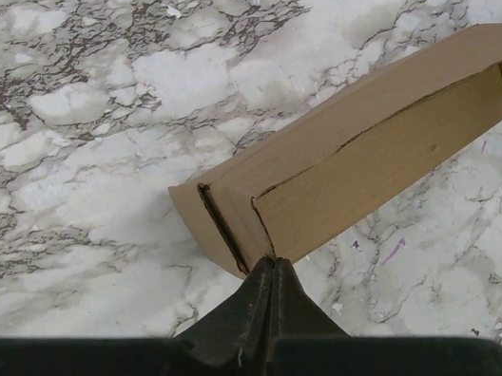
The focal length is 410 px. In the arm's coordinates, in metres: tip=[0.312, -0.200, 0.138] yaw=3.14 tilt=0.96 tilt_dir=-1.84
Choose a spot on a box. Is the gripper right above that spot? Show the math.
Box: pixel (278, 199)
Going straight down, the gripper lands at: (221, 252)
Gap right in the image ~ 0.006 m
Gap up in the image ~ 0.025 m
Image right, in the arm's axes = (cos(yaw), sin(yaw)) = (cos(3.14), sin(3.14)) = (-1.000, 0.002)
Image up, in the arm's axes = (-sin(yaw), cos(yaw)) = (-0.002, -1.000)
Move = gap right * image right + gap up * image up = 0.006 * (-1.000, 0.002) + 0.025 * (-0.002, -1.000) = (-0.006, -0.025) m
Goal = tip + move = (0.312, -0.200) + (-0.006, -0.025) = (0.306, -0.225) m
Length of the move = sqrt((-0.006)**2 + (-0.025)**2) = 0.026 m
Lined up (within 0.02 m)? 0.026 >= 0.02, so no
